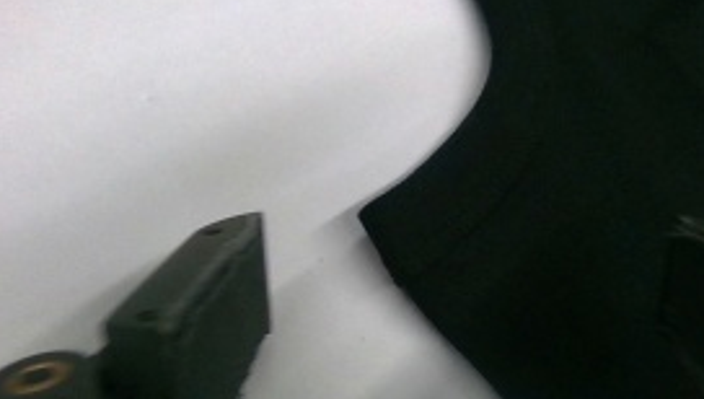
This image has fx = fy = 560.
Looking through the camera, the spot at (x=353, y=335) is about 0.11 meters away.
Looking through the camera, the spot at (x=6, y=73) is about 0.14 meters away.
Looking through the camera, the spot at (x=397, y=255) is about 0.12 meters away.
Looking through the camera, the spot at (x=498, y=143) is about 0.13 meters away.
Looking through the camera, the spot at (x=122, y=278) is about 0.12 meters away.
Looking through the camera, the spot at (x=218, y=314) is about 0.08 meters away.
